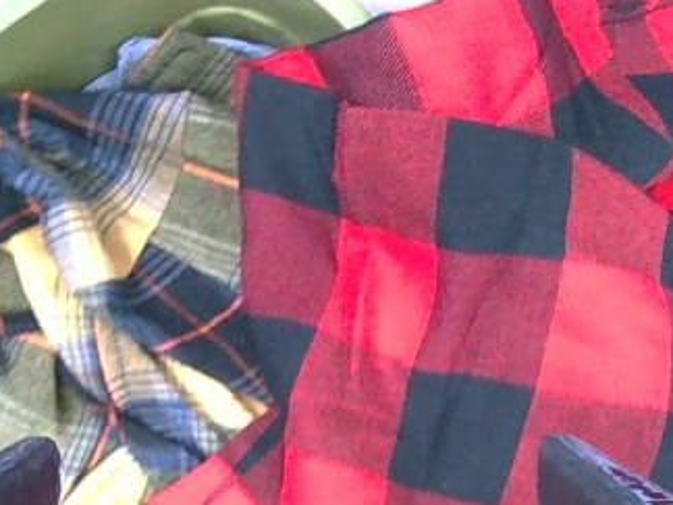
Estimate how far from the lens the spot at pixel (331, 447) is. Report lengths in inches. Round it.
9
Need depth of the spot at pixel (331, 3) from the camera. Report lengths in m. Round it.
0.24
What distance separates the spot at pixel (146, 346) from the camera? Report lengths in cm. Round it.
26
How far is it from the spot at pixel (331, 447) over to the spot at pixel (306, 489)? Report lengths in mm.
14
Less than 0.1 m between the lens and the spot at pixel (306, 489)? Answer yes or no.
no
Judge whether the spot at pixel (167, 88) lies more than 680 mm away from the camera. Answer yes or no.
no
